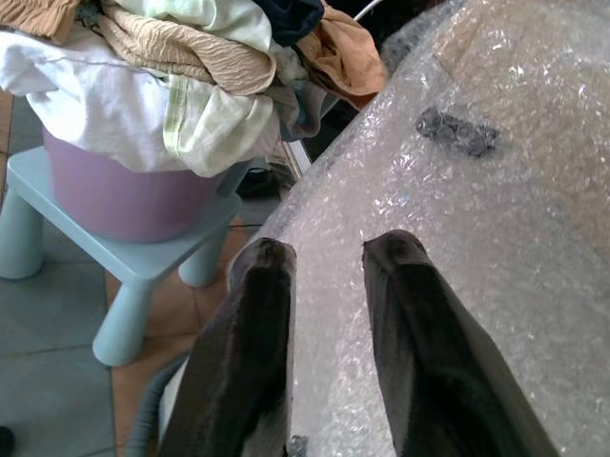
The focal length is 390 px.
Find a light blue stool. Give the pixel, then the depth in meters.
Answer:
[115,258], 0.521 meters

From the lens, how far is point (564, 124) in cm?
17.5

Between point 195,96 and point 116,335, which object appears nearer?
point 195,96

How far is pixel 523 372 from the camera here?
0.528 ft

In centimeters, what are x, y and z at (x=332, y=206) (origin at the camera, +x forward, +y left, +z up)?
(28.6, -2.2, 1.3)

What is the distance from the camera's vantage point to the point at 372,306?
0.320 ft

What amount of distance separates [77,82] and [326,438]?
1.071 feet

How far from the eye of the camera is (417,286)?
0.229 feet

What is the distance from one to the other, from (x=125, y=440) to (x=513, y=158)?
751mm

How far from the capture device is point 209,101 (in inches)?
13.68

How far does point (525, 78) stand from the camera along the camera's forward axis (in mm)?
194

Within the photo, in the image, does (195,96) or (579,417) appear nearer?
(579,417)

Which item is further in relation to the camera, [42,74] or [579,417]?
[42,74]

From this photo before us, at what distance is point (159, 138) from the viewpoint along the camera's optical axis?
36.2cm

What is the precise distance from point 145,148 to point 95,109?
52 mm

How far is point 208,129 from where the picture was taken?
35.3 cm

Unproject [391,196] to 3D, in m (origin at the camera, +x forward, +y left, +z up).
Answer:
(0.242, -0.056, 0.017)

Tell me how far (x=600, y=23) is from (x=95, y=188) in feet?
1.558

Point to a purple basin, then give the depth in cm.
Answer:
[125, 190], 45.0 cm
